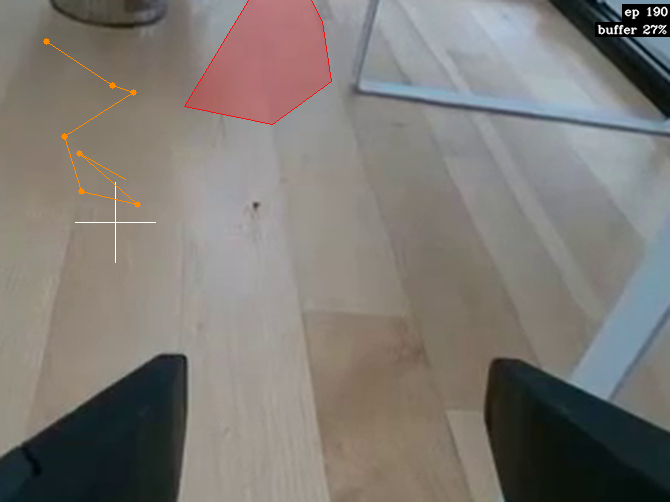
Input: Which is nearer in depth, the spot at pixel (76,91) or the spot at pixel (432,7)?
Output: the spot at pixel (76,91)
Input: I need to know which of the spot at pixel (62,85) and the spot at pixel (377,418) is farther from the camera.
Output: the spot at pixel (62,85)
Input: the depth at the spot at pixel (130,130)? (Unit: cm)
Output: about 36.6 centimetres
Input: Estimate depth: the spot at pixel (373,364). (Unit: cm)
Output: about 27.3 centimetres
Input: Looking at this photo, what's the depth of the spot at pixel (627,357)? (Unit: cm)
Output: about 17.4 centimetres
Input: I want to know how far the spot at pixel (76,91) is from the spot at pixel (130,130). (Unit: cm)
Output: about 4.7 centimetres
